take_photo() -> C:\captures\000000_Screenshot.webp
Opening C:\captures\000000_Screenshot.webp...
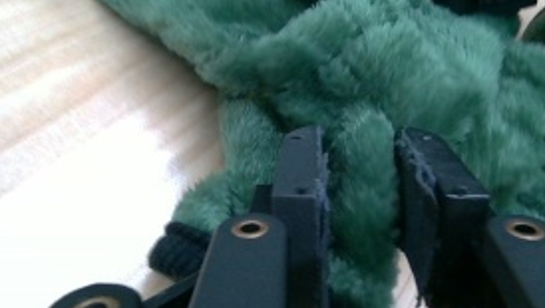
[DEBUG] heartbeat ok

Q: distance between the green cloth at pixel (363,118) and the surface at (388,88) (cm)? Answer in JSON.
{"result_cm": 1.0}
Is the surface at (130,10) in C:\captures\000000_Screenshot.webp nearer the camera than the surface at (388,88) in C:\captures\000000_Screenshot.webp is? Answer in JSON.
{"result": false}
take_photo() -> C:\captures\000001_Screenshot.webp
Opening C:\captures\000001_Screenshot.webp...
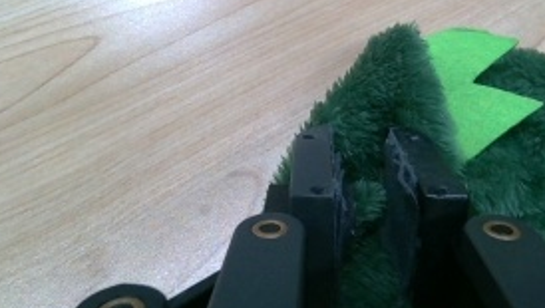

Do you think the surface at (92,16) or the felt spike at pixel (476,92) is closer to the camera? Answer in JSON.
{"result": "felt spike at pixel (476,92)"}
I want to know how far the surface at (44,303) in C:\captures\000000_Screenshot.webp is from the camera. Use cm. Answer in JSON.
{"result_cm": 9.2}
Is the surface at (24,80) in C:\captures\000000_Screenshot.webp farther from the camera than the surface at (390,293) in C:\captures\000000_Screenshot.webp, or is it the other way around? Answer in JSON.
{"result": "surface at (24,80) in C:\\captures\\000000_Screenshot.webp"}
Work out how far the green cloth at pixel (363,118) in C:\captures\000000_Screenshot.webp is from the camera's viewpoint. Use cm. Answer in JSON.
{"result_cm": 9.6}
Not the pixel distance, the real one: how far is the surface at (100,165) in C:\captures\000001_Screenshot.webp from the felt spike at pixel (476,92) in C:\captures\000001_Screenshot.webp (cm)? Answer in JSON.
{"result_cm": 9.5}
